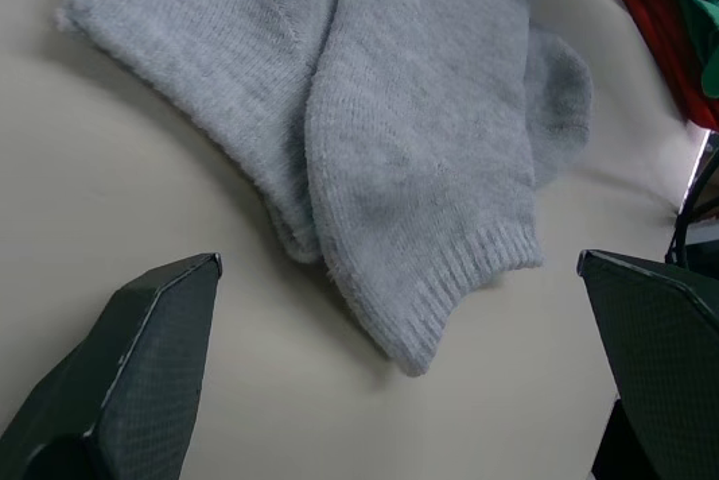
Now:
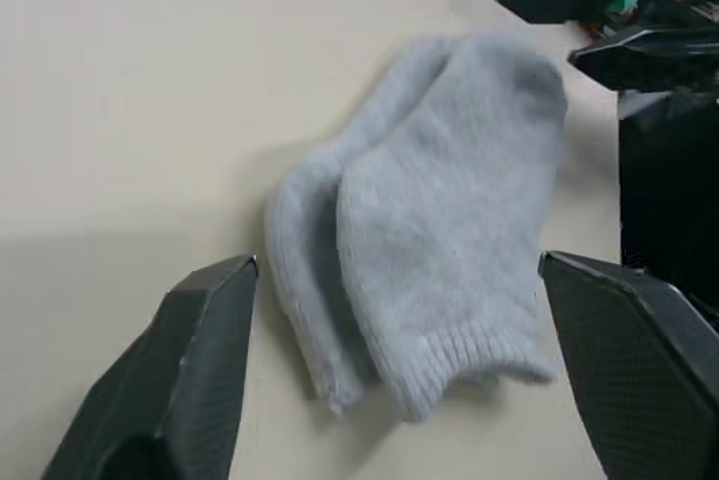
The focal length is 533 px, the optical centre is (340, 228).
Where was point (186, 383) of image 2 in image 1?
on the gripper
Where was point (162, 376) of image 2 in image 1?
on the gripper
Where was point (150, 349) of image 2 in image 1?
on the gripper
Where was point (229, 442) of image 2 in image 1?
on the gripper
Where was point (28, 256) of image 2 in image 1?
out of view
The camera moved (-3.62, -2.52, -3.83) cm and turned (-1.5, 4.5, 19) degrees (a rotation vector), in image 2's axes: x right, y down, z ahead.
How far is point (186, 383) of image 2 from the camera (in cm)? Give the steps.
In image 1: it moves with the camera, so can't triangulate
Depth ≈ 6.4 cm
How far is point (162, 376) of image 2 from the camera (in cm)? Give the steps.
In image 1: it moves with the camera, so can't triangulate
Depth ≈ 6.3 cm
